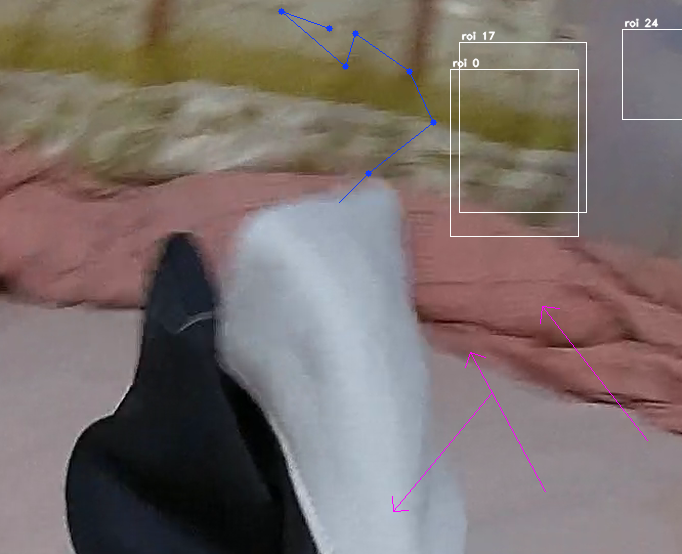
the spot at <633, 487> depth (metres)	0.566
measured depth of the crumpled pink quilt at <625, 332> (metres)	0.838
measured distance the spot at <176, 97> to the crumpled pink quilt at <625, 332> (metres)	0.855
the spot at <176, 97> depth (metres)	1.098
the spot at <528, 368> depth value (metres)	0.836
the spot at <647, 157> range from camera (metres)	1.451
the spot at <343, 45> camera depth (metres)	1.103
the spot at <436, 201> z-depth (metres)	1.025
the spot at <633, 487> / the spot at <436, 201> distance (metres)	0.584
